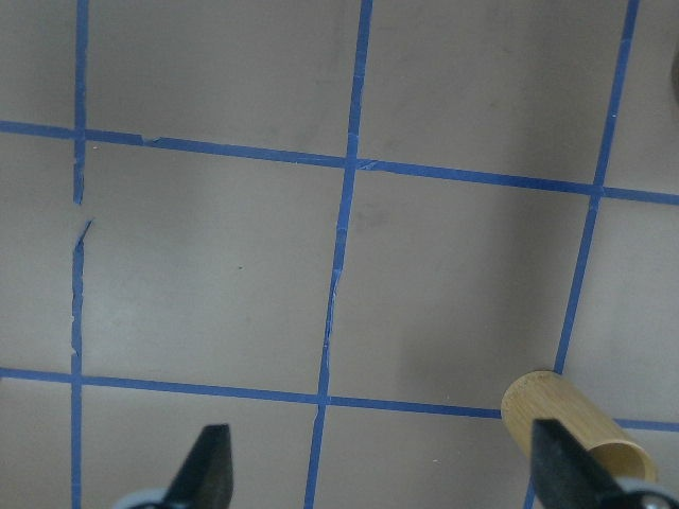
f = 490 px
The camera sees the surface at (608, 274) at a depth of 488 mm.
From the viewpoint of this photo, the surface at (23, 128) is 438 mm away.
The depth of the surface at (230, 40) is 431 mm.
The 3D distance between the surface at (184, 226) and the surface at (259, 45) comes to 177 mm.
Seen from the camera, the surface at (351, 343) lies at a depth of 491 mm.
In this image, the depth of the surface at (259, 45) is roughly 433 mm.
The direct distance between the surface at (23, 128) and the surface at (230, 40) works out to 201 mm.
